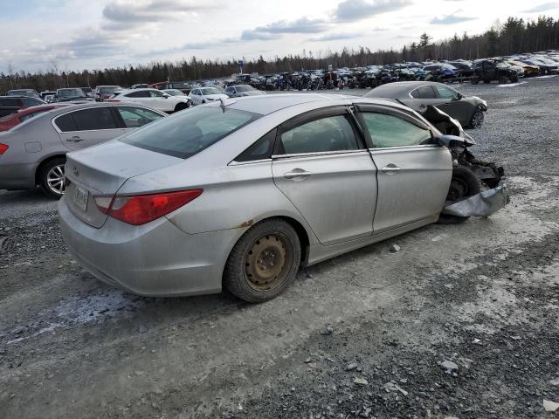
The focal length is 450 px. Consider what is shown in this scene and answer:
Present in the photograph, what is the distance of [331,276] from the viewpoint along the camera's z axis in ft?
13.1

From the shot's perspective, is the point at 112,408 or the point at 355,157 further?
the point at 355,157

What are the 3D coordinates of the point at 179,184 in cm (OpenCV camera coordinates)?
(-65, -16, 295)

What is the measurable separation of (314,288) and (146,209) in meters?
1.58

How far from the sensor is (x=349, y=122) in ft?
13.1

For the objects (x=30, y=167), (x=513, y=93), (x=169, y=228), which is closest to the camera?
(x=169, y=228)

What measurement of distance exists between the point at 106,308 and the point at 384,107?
301 cm

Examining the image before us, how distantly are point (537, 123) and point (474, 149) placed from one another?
465 cm

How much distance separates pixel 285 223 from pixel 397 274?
122cm

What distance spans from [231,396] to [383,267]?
204 cm

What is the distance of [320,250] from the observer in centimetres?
379

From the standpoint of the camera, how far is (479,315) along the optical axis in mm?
3305

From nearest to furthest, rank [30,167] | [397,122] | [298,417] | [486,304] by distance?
1. [298,417]
2. [486,304]
3. [397,122]
4. [30,167]

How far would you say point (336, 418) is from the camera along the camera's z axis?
7.84 ft

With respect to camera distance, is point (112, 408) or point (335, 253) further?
point (335, 253)

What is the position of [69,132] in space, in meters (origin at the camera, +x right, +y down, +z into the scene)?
(-3.31, -1.22, 7.17)

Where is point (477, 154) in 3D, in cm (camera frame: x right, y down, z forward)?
(403, -113, 925)

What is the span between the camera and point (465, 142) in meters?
5.23

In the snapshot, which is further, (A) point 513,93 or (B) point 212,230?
(A) point 513,93

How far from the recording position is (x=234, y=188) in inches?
123

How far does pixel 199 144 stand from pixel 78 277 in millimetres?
1796

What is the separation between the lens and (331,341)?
3.03 meters

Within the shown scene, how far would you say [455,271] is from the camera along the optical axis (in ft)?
13.3
